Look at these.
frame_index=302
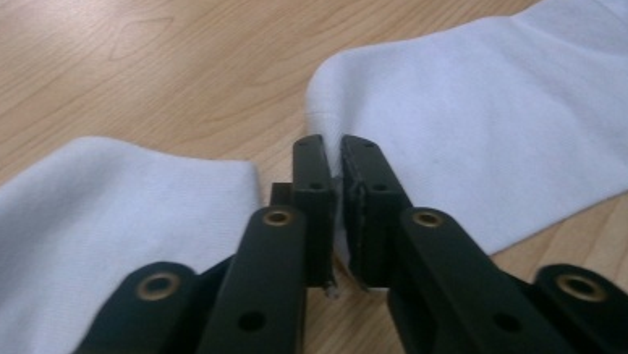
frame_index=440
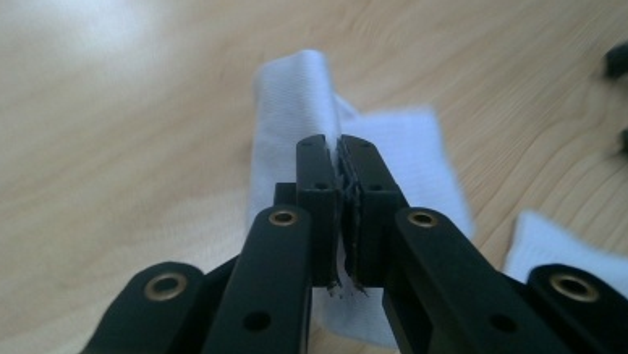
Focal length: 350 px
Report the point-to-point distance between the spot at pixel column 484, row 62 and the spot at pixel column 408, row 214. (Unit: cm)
20.2 cm.

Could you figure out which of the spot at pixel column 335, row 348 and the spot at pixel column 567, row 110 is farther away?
The spot at pixel column 567, row 110.

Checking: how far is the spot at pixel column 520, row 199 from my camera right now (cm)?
19.2 cm.

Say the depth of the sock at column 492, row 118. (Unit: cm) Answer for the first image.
11.6 cm.

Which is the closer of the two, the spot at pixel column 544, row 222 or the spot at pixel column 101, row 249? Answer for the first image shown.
The spot at pixel column 101, row 249.

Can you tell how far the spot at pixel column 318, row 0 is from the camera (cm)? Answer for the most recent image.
24.2 cm.

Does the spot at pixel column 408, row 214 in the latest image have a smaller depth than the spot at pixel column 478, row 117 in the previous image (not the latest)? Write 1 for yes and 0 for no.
1

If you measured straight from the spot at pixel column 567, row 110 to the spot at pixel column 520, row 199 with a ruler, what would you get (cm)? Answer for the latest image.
8.3 cm.

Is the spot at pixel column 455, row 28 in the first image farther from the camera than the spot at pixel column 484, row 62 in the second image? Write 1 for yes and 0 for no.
0

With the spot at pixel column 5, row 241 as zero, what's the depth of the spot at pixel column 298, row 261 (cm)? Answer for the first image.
-2.1 cm.

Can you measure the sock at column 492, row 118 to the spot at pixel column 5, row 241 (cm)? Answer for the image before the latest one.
14.3 cm.

